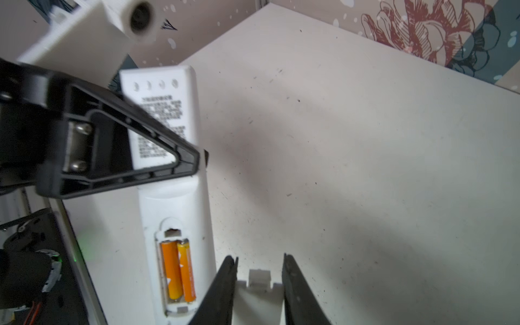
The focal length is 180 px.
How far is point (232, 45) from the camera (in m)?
0.50
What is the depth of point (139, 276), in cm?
25.9
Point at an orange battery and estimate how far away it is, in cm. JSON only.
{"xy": [183, 245], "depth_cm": 13.1}
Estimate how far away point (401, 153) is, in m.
0.30
